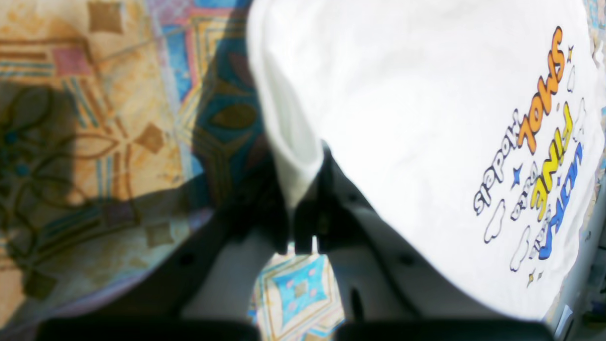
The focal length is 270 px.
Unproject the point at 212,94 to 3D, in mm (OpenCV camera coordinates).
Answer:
(-31, -26, 93)

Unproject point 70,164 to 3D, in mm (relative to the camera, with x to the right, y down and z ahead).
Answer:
(-65, -2, 75)

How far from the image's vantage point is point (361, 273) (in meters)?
0.075

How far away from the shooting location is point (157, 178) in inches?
3.44

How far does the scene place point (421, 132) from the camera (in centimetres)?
15.8

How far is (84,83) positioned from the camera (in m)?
0.074

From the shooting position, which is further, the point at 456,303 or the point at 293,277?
the point at 293,277

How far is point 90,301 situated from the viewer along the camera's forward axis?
8.2cm

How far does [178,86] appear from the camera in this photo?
87mm

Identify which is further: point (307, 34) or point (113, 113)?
point (307, 34)

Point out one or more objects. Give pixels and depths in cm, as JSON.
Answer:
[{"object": "white cloth", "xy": [402, 116], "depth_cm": 14.7}]

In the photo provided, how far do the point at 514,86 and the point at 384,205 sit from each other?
163 millimetres

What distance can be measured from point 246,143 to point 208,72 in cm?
2.7

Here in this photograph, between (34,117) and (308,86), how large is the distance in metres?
0.087

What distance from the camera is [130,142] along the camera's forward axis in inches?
3.21

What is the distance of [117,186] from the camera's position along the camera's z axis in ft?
0.268

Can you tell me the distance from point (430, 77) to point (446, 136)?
0.135 feet

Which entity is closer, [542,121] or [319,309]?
[319,309]
